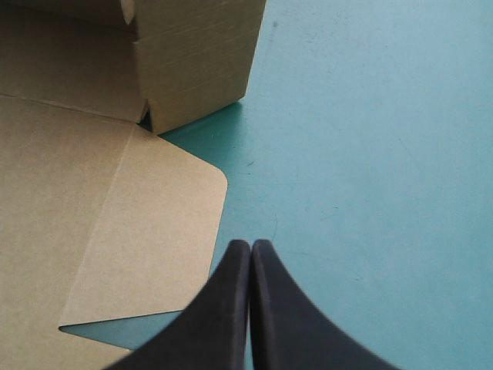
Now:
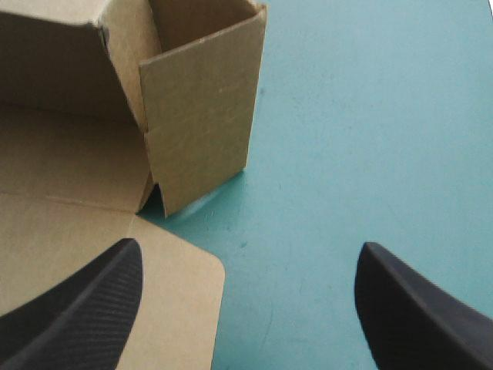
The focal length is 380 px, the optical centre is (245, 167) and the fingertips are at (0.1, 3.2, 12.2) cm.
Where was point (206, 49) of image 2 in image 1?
out of view
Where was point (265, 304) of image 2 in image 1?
[269, 218]
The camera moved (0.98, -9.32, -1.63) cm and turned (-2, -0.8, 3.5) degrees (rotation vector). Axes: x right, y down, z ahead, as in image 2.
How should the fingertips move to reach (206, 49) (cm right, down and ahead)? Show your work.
In image 1: out of view, so can't triangulate
Estimated depth: about 23.5 cm
Right of the camera = (x - centre x) * depth / focal length = (206 - 245) * 23.5 / 380 = -2.4 cm
Down from the camera = (y - centre y) * depth / focal length = (49 - 167) * 23.5 / 380 = -7.3 cm
Offset = (right, down, depth) - fingertips = (-2.4, -7.3, 23.5) - (0.1, 3.2, 12.2) = (-2.5, -10.5, 11.3) cm
Would the fingertips close on that exact spot? no
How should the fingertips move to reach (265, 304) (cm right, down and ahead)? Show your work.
In image 1: (269, 218)
Lens distortion: small
With the camera's turn undone = (269, 218) rotated by (2, 0.8, -3.5) degrees = (277, 203)
Shift in y = 203 - 304 = -101 px
Pixels from centre = 203 - 167 = 36 px
Depth = (focal length * move down - pixels from centre * move ahead) / shift = (380 * (-9.32) - 36 * (-1.63)) / (-101) = (-3541.6 - (-58.68)) / (-101) = -3482.92 / (-101) = 34.5 cm
Right of the camera = (x - centre x) * depth / focal length = (265 - 245) * 34.5 / 380 = 1.8 cm
Down from the camera = (y - centre y) * depth / focal length = (304 - 167) * 34.5 / 380 = 12.4 cm
Offset = (right, down, depth) - fingertips = (1.8, 12.4, 34.5) - (0.1, 3.2, 12.2) = (1.7, 9.2, 22.3) cm
Would the fingertips close on that exact spot? no
